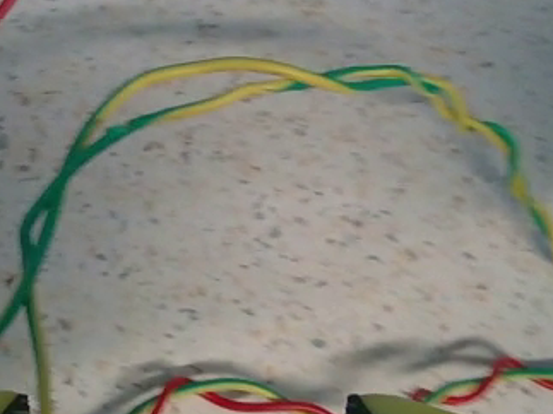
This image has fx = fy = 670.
1. How far is the spot at pixel (415, 60) from me, looking through this camera, in m? Reply in plain English.
Estimated at 0.244 m.
2. What's the distance to the spot at pixel (485, 260) from the camera position, in m? Reply in plain English.
The depth is 0.235 m.
3. Could you estimate how far the spot at pixel (266, 9) is from the camera, in m? Reply in plain English.
Estimated at 0.224 m.
4. The spot at pixel (543, 399) is how far from the camera, in m? Reply in plain English.
The depth is 0.231 m.
5. Is the gap between the camera and the spot at pixel (209, 41) smaller than 0.09 m?
No
6. How far does the camera sit from the spot at pixel (374, 41), in m? Reply in plain English.
Approximately 0.239 m.
